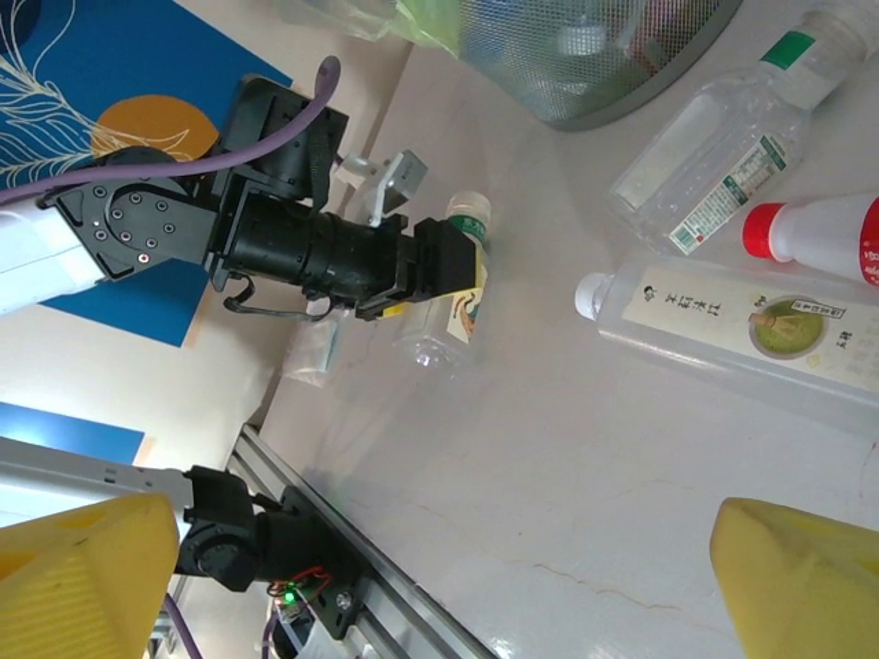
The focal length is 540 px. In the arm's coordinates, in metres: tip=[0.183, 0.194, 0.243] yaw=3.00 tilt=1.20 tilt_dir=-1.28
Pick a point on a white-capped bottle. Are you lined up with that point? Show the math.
White-capped bottle: at (786, 339)
Spot straight below the gripper: (843, 599)
Gap right in the image ≈ 0.025 m (measured in the arm's xy plane; from this camera angle, the point appears left of the landing spot)
Gap up in the image ≈ 0.094 m
Image right, in the arm's axes = (cos(yaw), sin(yaw)) = (cos(3.00), sin(3.00)) = (-0.990, 0.141)
Image up, in the arm's axes = (-sin(yaw), cos(yaw)) = (-0.141, -0.990)
Move = gap right × image right + gap up × image up = 0.025 × (-0.990, 0.141) + 0.094 × (-0.141, -0.990) = (-0.038, -0.090) m
Goal = tip + move = (0.183, 0.194) + (-0.038, -0.090) = (0.145, 0.104) m
Distance to move = √((-0.038)² + (-0.090)²) = 0.098 m
Lined up (within 0.02 m)? 0.098 ≥ 0.02, so no
